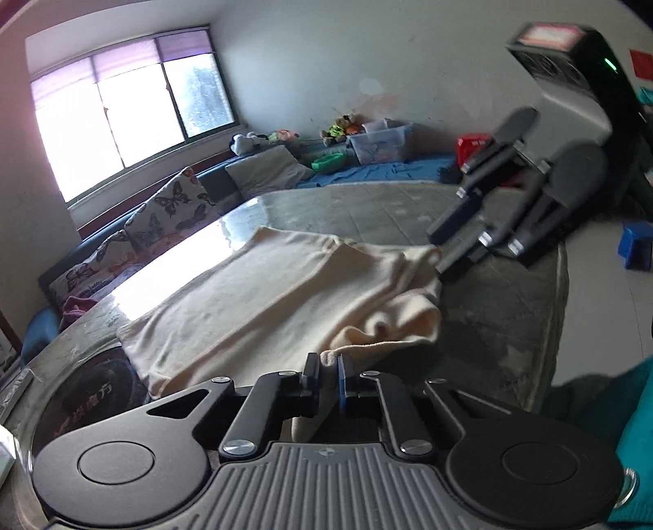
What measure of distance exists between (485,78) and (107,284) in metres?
2.579

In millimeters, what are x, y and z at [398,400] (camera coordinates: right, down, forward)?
(21, 34, 87)

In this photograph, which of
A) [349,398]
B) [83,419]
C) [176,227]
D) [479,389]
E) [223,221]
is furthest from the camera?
[176,227]

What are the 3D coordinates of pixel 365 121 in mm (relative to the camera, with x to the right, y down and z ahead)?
(290, -1302, 2108)

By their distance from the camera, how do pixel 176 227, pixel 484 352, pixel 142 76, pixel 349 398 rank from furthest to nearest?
1. pixel 142 76
2. pixel 176 227
3. pixel 484 352
4. pixel 349 398

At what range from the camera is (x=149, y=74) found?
6.533ft

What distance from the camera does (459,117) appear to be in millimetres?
1660

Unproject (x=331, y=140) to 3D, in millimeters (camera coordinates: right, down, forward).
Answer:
(22, -1177, 2219)

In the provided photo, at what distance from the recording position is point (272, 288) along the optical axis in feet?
1.050

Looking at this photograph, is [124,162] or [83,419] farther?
[124,162]

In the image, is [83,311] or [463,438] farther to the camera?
[83,311]

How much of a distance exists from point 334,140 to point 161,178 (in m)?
1.564

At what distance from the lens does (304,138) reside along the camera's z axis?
2.552 meters

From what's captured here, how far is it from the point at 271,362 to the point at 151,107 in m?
3.087

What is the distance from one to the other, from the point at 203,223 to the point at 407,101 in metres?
1.643

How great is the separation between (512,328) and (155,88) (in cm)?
327.6

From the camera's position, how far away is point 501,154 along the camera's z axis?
0.186 m

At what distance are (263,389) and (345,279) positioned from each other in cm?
19.1

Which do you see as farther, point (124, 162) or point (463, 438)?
point (124, 162)

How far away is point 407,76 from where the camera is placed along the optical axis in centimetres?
168.0

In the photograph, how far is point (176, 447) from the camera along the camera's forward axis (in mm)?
56

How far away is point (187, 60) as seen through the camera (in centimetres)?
222.0

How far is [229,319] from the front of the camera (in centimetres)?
29.3
